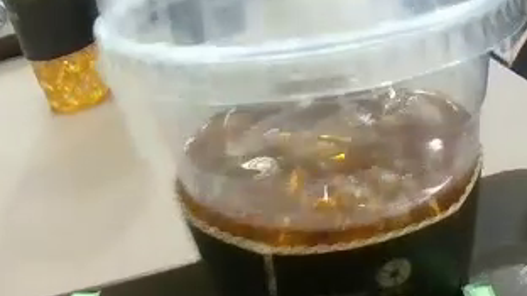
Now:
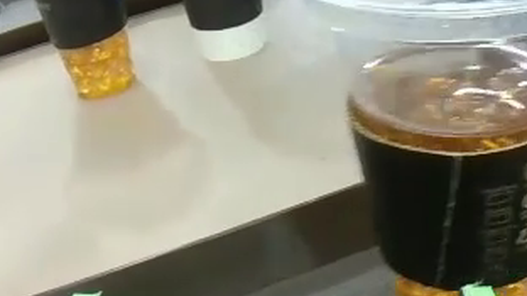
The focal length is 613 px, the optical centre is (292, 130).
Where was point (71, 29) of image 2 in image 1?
[39, 41]
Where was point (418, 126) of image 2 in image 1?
[230, 205]
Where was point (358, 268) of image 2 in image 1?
out of view
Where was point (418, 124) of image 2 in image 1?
[229, 203]
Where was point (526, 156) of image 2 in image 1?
[378, 259]
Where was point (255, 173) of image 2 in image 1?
hidden
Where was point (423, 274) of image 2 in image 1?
out of view
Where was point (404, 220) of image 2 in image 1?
out of view
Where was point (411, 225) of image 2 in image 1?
out of view
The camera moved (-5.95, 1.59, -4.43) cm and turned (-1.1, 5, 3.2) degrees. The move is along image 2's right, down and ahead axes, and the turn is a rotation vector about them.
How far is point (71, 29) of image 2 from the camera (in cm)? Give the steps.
In image 1: (39, 41)
Lens distortion: too large to triangulate
Depth by eye ≈ 47.1 cm
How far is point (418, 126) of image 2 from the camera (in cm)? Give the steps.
In image 1: (230, 205)
Lens distortion: small
Without the rotation = (230, 205) rotated by (1.1, -5, -3.2) degrees = (180, 199)
Disparity in x = 180 − 418 = -238 px
Pixels from centre = 180 − 292 = -112 px
Depth = (focal length × move right − pixels from centre × move ahead) ÷ disparity = (613 × (-5.95) − (-112) × (-4.43)) ÷ (-238) = (-3647.35 − 496.16) ÷ (-238) = -4143.51 ÷ (-238) = 17.4 cm
